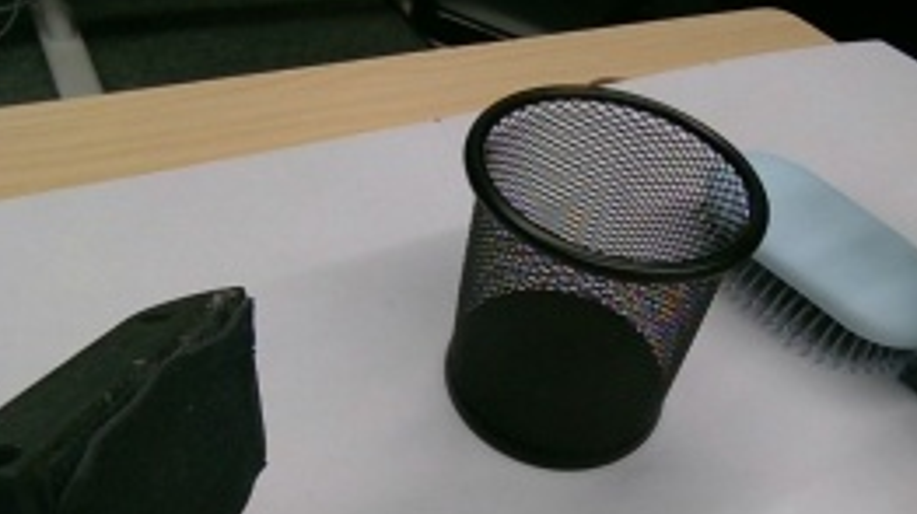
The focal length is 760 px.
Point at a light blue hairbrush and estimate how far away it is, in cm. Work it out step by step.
Position in the image: (841, 288)
Edge pixels: (788, 342), (874, 219)
Size in the image = √((874 - 788)² + (342 - 219)²) = 150 px
True size ≈ 6.5 cm
Distance from the camera = focal length · true size / size in the image = 760 · 6.5 / 150 = 32.9 cm
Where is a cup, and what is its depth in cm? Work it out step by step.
Position in the image: (621, 204)
Edge pixels: (588, 467), (624, 91)
Size in the image = √((624 - 588)² + (467 - 91)²) = 378 px
True size ≈ 12.7 cm
Distance from the camera = focal length · true size / size in the image = 760 · 12.7 / 378 = 25.5 cm
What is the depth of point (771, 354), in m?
0.324
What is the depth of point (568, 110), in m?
0.248
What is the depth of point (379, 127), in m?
0.413
